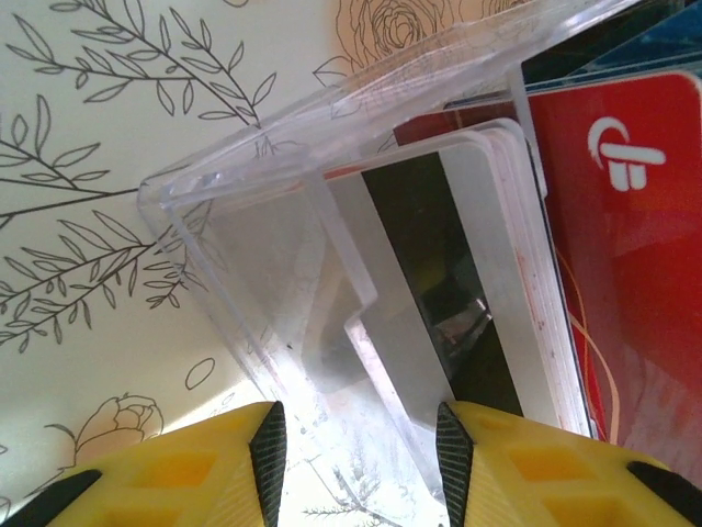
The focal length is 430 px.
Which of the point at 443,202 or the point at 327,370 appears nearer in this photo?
the point at 443,202

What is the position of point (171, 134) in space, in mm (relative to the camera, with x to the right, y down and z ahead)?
(-37, -26, 85)

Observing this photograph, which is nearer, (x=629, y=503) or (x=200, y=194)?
(x=629, y=503)

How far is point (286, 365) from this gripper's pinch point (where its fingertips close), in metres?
0.03

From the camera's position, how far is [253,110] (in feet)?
0.30

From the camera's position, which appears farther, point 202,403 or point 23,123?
point 202,403

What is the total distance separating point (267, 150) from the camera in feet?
0.30

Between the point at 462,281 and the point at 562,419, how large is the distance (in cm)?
3.6

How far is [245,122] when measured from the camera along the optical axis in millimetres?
92

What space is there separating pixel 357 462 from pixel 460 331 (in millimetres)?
70

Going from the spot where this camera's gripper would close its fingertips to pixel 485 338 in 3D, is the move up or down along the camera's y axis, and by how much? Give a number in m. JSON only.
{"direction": "up", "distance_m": 0.021}

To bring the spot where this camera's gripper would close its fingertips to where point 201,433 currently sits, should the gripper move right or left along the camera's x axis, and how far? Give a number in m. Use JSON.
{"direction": "left", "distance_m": 0.029}

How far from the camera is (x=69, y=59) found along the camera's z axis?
7.5 centimetres

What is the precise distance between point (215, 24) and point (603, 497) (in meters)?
0.10

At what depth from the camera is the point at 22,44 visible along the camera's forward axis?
71 mm

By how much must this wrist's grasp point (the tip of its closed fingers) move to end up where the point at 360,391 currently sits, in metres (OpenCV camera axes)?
(0.000, -0.003, 0.012)

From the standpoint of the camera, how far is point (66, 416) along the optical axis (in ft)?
0.28

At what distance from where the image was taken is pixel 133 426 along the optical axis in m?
0.09

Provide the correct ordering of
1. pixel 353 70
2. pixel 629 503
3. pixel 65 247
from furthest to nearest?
pixel 353 70
pixel 65 247
pixel 629 503

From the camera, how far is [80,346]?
8.4 centimetres

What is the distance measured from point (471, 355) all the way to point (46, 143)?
0.09 meters

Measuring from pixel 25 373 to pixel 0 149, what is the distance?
1.62 inches

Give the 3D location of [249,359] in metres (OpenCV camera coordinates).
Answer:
(-0.026, 0.023, 0.104)

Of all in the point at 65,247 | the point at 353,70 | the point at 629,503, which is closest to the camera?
the point at 629,503

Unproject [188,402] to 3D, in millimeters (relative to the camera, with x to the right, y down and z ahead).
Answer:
(-38, 32, 98)

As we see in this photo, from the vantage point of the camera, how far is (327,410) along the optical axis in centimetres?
11.4

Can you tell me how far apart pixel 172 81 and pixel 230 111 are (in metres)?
0.01
